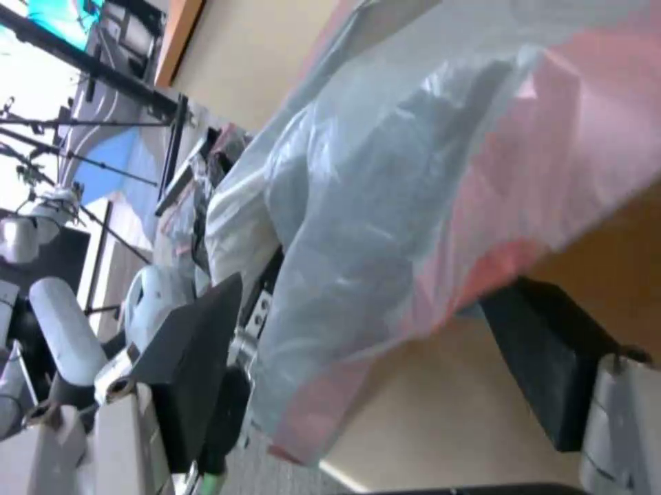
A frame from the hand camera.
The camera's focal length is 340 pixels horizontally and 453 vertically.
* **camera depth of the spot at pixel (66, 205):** 126.9 centimetres
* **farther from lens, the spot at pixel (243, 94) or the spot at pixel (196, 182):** the spot at pixel (196, 182)
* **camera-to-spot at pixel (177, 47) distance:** 38.5 centimetres
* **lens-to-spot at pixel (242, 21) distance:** 37.1 centimetres
